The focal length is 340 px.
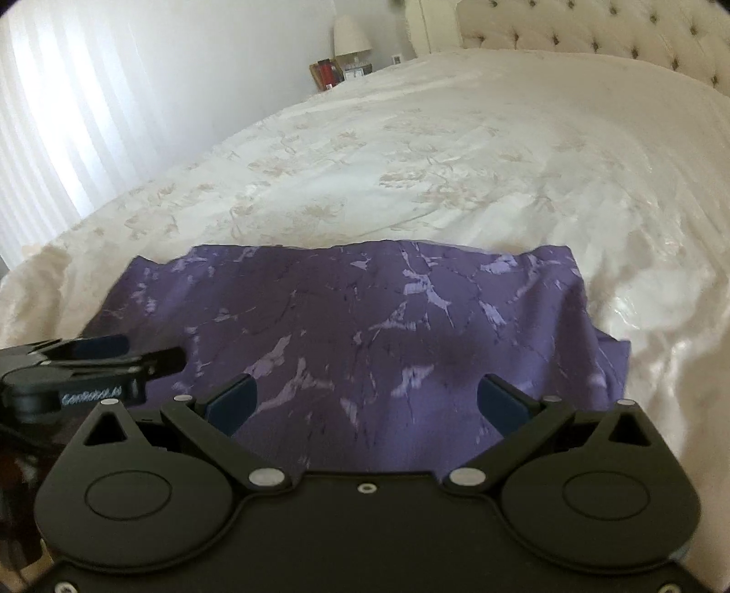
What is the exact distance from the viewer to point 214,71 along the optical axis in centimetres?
117.6

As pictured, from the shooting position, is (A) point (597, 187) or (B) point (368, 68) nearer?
(A) point (597, 187)

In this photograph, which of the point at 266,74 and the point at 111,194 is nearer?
the point at 111,194

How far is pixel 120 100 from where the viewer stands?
95.3cm

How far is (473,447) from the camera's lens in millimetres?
157

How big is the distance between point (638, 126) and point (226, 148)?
0.875m

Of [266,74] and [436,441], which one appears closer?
[436,441]

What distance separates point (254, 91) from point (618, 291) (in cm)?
170.7

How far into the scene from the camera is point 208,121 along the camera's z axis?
50.59 inches

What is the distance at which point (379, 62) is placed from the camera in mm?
1475

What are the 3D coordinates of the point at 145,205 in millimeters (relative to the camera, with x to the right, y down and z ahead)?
(-462, -206, 573)

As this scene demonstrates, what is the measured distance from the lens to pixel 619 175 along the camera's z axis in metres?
0.322

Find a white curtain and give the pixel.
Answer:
(91, 91)

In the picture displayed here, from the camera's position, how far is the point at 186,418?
0.075m

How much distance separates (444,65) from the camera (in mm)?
870

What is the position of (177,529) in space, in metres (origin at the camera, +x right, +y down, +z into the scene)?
(-0.032, 0.037, 0.041)

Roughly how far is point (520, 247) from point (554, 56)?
97.3 cm

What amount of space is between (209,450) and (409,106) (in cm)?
75.3
